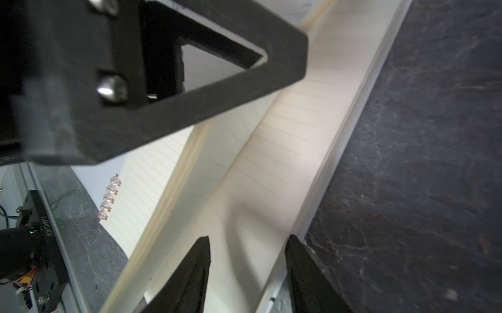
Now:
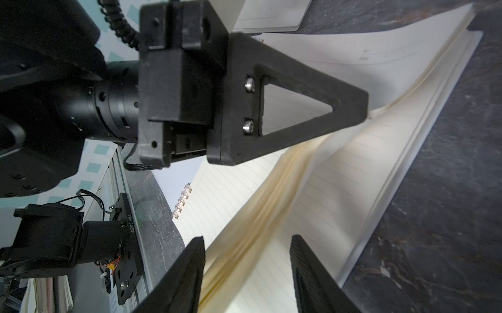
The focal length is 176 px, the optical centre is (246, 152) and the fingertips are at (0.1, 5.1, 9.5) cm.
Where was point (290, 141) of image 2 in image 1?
[199, 114]
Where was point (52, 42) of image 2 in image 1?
out of view
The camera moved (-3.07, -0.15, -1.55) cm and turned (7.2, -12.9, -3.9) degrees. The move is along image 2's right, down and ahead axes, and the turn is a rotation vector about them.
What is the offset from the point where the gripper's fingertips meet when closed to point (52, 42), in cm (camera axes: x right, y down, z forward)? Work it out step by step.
Same point in image 1: out of view, so can't triangulate
Depth by eye ~ 8.9 cm
Right of the camera ~ -9.8 cm
Down from the camera ~ -5.2 cm
From the fingertips = (right, down, depth) - fingertips = (-9.8, -5.2, 8.9) - (0.1, 5.1, 9.5) = (-9.9, -10.3, -0.6) cm
Would the fingertips close on that exact spot? no
